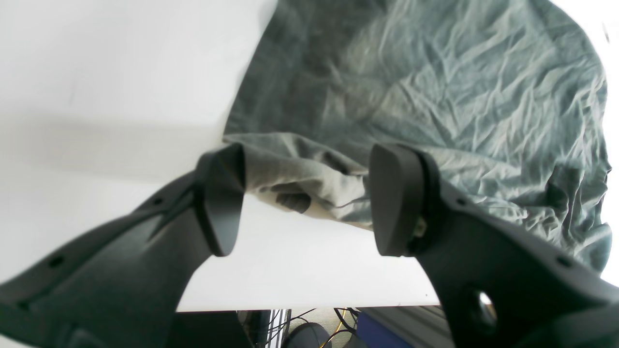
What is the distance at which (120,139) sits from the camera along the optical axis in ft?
0.493

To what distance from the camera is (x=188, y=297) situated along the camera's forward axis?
0.162 meters

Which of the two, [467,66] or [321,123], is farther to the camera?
[467,66]

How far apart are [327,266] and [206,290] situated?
8.8 centimetres

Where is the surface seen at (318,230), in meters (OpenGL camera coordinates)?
(0.003, -0.041, -0.204)

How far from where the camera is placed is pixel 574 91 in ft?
1.321

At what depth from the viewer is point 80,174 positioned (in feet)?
0.465

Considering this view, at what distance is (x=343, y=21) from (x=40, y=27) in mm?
197

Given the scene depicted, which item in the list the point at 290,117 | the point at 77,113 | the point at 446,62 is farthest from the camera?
the point at 446,62

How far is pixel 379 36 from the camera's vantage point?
0.240 metres

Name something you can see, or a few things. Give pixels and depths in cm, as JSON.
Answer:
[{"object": "cloth", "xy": [435, 97], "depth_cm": 27.0}]

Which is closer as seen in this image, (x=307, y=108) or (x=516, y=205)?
(x=307, y=108)

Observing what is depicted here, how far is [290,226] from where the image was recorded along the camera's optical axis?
0.636ft

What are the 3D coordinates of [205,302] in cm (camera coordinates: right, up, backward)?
(-6.9, -8.0, -16.6)

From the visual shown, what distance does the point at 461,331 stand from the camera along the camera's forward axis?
0.071 m

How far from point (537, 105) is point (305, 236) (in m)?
0.385

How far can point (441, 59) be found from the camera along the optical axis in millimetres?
277

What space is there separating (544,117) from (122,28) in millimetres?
490
